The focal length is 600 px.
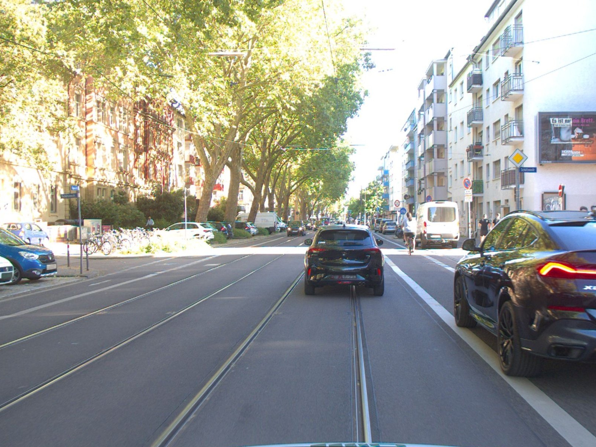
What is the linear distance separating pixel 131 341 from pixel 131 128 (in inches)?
2210

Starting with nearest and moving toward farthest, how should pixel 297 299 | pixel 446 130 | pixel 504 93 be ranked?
pixel 297 299 → pixel 504 93 → pixel 446 130

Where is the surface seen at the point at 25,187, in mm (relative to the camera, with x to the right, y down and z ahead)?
(-18034, -2289, 40808)

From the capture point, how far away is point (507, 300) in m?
6.52

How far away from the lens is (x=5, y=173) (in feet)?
126

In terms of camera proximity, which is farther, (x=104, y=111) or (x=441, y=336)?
(x=104, y=111)

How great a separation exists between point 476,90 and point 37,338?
44.7 m

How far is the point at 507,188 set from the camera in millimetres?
39561

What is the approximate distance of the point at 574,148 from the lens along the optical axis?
109ft

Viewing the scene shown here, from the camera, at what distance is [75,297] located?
13.5 metres

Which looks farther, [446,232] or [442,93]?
[442,93]

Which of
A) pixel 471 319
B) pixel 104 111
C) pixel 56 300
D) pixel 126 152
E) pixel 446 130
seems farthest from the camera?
pixel 446 130

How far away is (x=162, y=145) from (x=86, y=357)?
64.9 metres

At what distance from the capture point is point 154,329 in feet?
28.8

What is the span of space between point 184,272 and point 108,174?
3727cm

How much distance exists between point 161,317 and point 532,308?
6363 millimetres

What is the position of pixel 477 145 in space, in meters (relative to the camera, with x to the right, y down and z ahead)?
(14.01, -5.84, 46.38)

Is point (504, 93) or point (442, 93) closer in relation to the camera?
point (504, 93)

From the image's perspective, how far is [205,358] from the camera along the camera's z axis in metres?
6.99

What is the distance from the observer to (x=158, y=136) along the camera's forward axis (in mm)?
69054

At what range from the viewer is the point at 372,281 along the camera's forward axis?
11961 millimetres

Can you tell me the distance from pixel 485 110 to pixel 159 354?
43.0m

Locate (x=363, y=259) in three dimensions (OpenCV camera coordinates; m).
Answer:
(1.31, 0.68, 11.94)
